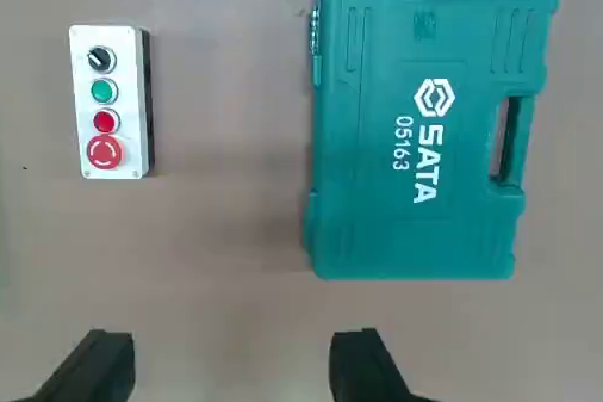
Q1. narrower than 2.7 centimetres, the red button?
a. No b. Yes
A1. a.

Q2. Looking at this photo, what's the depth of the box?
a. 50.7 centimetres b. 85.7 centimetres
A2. a.

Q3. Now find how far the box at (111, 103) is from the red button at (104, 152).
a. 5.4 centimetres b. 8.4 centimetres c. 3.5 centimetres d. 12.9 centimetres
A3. a.

